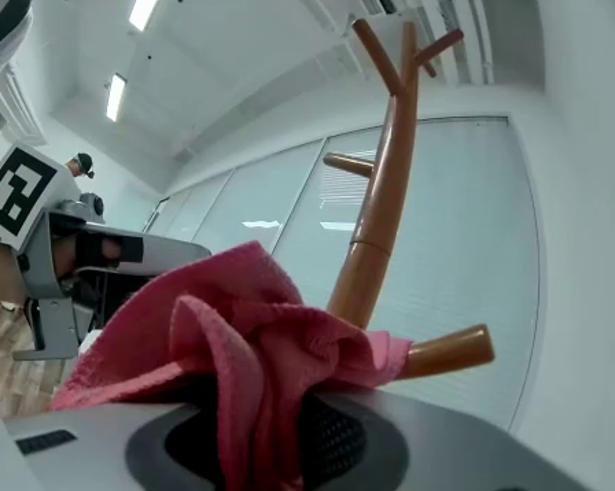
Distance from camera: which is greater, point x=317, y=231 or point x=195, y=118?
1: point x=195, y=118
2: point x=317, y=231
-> 1: point x=195, y=118
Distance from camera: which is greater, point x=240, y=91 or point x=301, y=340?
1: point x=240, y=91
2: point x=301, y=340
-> 1: point x=240, y=91
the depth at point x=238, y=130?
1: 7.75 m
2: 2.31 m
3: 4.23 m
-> 2: 2.31 m
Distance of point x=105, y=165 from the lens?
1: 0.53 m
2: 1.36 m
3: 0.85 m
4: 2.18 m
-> 4: 2.18 m
